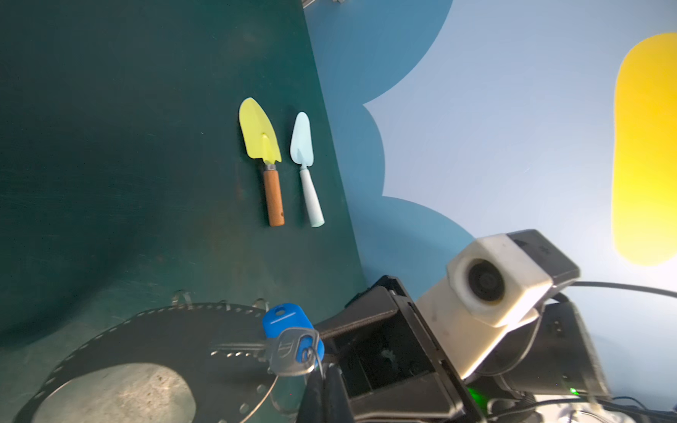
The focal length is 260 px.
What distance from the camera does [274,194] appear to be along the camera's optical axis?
0.381m

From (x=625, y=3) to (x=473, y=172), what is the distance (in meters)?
0.299

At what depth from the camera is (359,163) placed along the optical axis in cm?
66.8

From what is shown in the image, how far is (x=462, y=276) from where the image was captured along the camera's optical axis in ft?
0.465

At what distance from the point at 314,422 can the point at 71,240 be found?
0.243 metres

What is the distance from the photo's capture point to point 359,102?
638 mm

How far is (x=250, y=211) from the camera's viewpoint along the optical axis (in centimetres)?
36.0

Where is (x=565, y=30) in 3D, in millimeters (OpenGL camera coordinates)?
(383, 284, -489)

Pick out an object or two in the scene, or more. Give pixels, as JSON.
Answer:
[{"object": "keyring", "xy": [295, 350]}]

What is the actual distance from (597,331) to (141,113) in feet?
2.823

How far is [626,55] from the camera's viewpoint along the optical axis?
46.9 centimetres

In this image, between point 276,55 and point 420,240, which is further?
point 420,240

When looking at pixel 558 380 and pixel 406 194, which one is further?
pixel 406 194

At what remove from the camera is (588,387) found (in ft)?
0.556

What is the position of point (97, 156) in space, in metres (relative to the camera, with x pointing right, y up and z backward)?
(-0.210, 0.045, -0.216)

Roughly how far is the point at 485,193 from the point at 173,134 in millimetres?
583

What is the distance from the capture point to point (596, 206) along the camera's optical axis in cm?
51.6

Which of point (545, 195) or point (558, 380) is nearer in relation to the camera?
point (558, 380)
